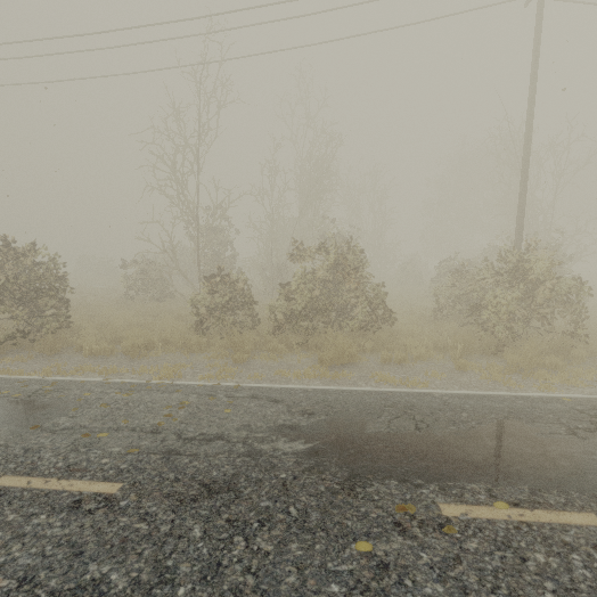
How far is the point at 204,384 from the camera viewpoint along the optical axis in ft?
24.7

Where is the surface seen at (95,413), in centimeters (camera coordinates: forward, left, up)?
(604, 338, -194)

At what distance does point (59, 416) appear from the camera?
591 cm

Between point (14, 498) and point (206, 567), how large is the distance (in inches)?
97.1

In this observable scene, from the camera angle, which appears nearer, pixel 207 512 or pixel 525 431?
pixel 207 512

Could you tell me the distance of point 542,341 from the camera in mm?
9411

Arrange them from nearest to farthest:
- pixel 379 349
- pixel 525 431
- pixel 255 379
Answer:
pixel 525 431
pixel 255 379
pixel 379 349

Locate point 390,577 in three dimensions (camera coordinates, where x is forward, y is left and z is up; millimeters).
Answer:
(2793, -746, -2274)

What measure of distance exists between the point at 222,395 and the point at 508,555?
504 centimetres

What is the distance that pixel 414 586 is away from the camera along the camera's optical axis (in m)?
2.71

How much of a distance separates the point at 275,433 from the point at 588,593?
3.67m

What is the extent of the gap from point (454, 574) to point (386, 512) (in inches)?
32.3

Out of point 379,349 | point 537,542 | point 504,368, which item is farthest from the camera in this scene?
point 379,349

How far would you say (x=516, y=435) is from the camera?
5046mm

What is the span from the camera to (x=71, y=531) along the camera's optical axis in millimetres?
3367

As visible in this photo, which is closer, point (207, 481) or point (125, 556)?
point (125, 556)

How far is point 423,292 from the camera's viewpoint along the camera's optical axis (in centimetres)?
2248

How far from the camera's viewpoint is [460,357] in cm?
977

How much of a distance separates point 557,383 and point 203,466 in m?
7.65

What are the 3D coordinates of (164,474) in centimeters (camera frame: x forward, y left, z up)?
(423, 159, -211)

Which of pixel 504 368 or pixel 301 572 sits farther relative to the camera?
pixel 504 368

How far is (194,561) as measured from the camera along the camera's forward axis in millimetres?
2997

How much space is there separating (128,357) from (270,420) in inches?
248
